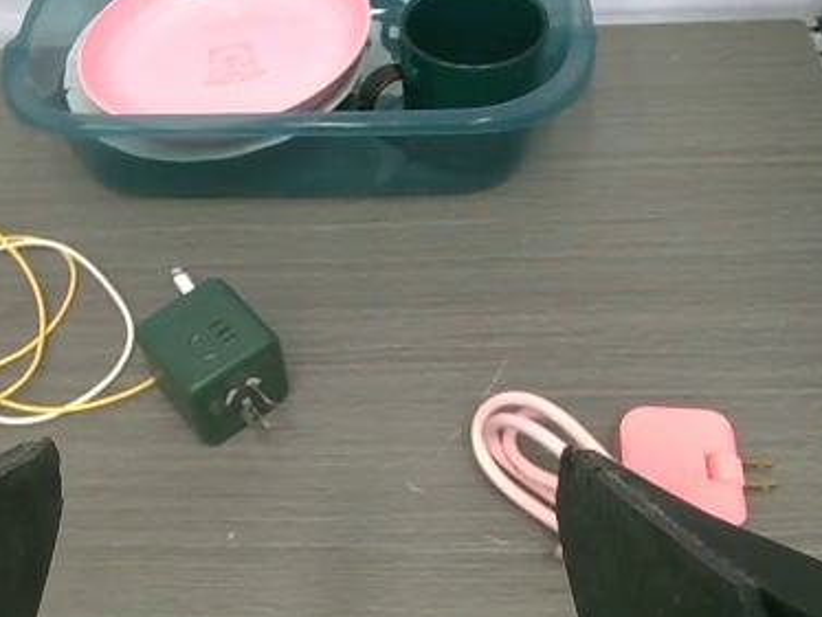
Should the gripper head left in the camera's view if it wants to get sideways closer to the dark green adapter at (x=214, y=356)?
yes

Assuming x increases rightward, does the dark green adapter at (x=214, y=356) have a larger x-coordinate than the image's centre pixel?
no

